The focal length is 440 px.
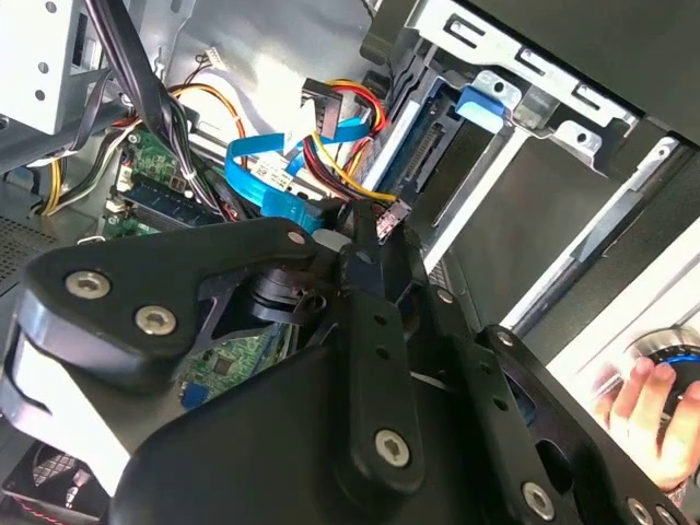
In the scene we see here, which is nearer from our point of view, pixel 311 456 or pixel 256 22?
pixel 311 456

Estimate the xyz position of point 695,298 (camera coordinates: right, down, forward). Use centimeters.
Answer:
(30.0, 3.2, 37.1)

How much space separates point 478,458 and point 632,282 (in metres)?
0.127

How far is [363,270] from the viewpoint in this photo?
4.47 inches

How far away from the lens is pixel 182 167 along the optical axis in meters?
0.244

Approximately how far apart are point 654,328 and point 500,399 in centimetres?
39.3

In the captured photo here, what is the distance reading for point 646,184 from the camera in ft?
0.491

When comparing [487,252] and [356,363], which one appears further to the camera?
[487,252]

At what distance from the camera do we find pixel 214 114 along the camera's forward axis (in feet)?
1.001

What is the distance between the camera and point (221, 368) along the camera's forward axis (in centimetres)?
41.4

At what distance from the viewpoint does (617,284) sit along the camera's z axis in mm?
164

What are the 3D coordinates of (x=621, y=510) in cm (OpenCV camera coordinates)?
(4.8, 4.4, 7.5)

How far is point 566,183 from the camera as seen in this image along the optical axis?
0.213 meters

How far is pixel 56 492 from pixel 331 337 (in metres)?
0.334

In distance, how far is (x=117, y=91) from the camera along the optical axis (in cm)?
26.2

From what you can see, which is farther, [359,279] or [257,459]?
[359,279]

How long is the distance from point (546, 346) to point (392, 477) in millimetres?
144

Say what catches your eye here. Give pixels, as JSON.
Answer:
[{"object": "blue wire", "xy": [245, 184]}, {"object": "small black wire connector", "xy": [388, 218]}]
